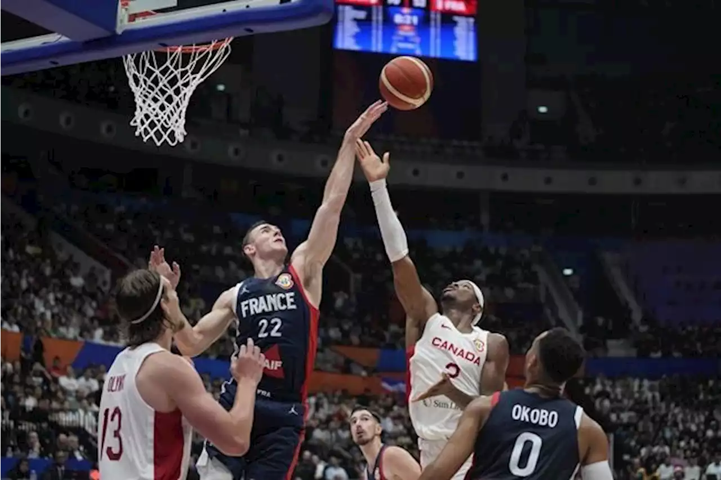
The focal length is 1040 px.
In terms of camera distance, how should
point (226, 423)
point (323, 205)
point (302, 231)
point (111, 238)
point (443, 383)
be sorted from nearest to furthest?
point (226, 423)
point (443, 383)
point (323, 205)
point (111, 238)
point (302, 231)

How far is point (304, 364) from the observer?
201 inches

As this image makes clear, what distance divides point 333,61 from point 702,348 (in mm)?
10665

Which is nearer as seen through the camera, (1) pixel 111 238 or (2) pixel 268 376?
(2) pixel 268 376

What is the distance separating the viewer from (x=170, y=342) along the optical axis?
3709 mm

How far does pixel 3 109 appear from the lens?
18.3 metres

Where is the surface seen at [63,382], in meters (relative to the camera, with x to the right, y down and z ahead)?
(-4.18, 2.00, 14.59)

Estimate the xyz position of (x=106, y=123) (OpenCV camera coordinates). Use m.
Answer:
(-4.83, -2.21, 19.67)

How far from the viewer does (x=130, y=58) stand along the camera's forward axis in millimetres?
7387

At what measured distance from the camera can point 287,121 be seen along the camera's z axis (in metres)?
24.0

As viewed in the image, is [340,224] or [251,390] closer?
[251,390]

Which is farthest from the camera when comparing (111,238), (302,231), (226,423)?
(302,231)

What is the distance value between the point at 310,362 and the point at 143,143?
16137 millimetres

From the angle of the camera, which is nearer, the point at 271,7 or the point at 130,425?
the point at 130,425

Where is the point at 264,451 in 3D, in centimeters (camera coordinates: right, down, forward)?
(-45, 100, 488)

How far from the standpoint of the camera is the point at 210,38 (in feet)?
19.3

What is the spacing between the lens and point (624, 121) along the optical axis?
2528 centimetres

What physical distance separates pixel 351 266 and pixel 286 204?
6.86 ft

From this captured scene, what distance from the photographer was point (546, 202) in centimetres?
2514

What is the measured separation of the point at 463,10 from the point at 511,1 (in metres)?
4.70

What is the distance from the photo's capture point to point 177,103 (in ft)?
24.6

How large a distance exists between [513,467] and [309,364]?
5.19ft

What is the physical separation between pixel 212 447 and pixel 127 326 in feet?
4.64
